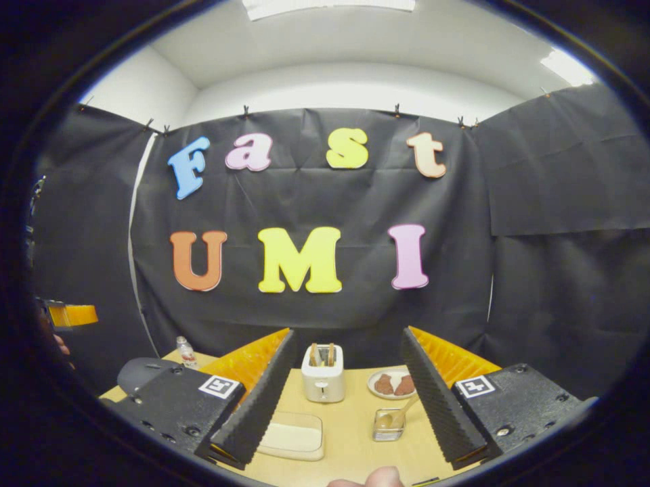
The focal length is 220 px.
Estimate the camera's range to the spot at pixel (229, 218). approximately 93.2 cm
Which lies at the greater depth: the spot at pixel (462, 118) or the white toaster at (323, 372)? the spot at pixel (462, 118)
Please determine whether the spot at pixel (372, 105) is closer to the camera than the spot at pixel (493, 178). nope
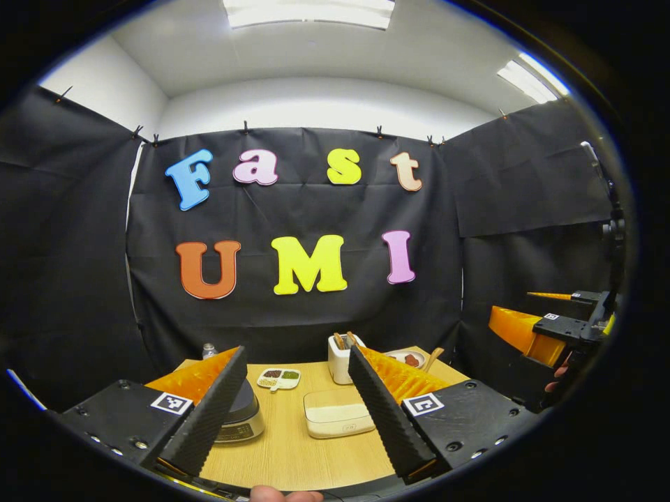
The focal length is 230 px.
Estimate the camera's range to the spot at pixel (463, 229). approximately 127.3 cm
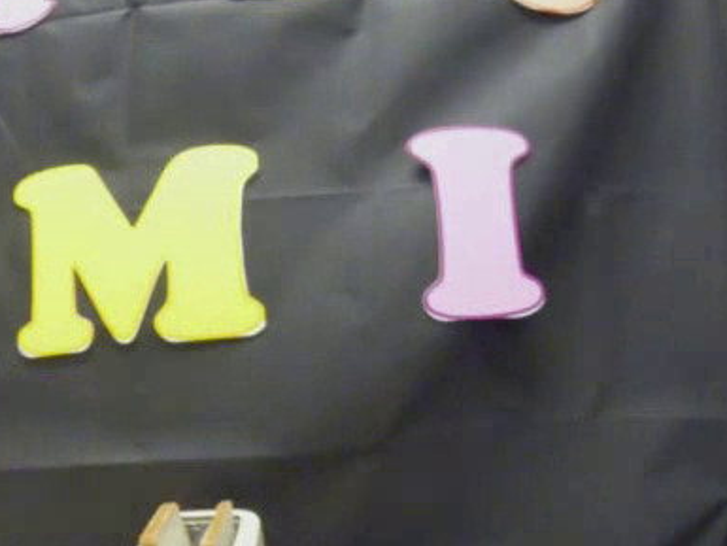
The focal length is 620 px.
Estimate the camera's range to the spot at pixel (671, 339). approximately 89.7 cm
